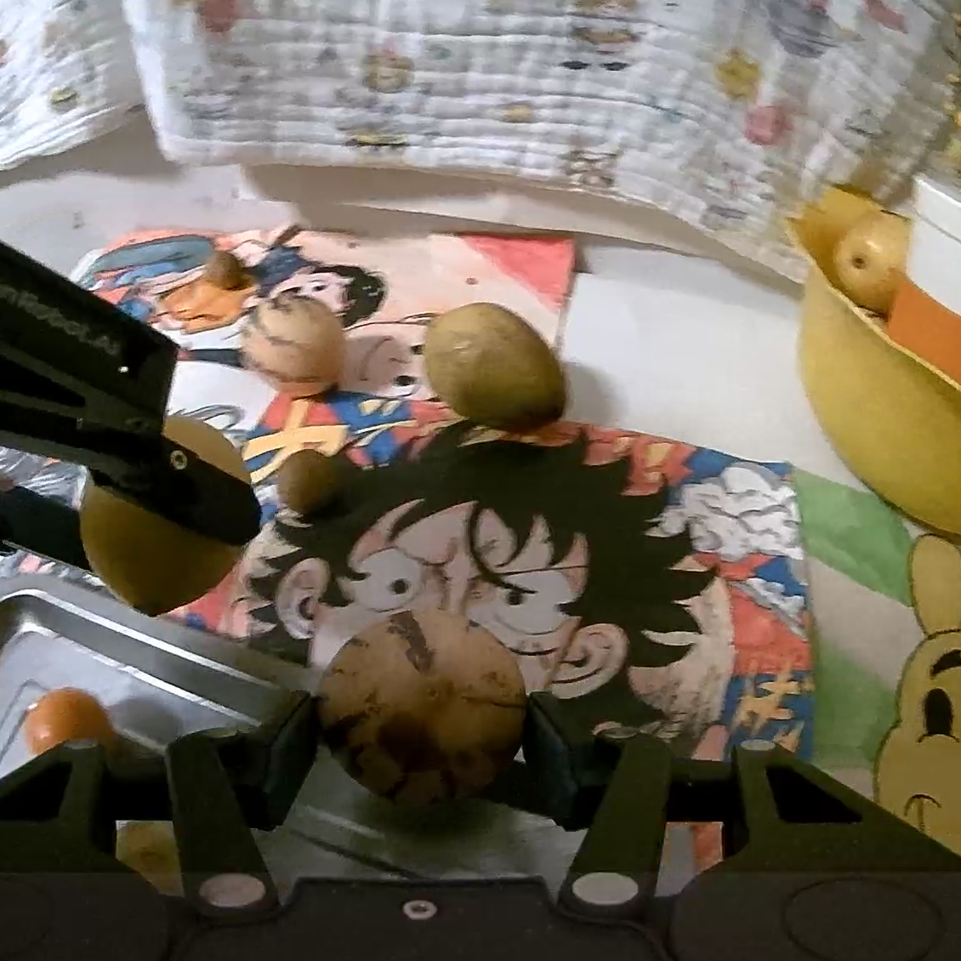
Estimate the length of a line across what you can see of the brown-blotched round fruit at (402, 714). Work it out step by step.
True size ~ 4.2 cm
Edges: (328, 739), (521, 675)
Size in pixels = sqrt((521 - 328)**2 + (739 - 675)**2) = 203 px
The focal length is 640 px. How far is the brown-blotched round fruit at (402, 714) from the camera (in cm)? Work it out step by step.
Depth = focal length * true size / size in pixels = 640 * 4.2 / 203 = 13.2 cm
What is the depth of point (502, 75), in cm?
27.1
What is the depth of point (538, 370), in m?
0.262
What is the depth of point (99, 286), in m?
0.403
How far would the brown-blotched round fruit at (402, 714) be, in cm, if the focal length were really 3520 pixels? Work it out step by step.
Depth = focal length * true size / size in pixels = 3520 * 4.2 / 203 = 72.8 cm
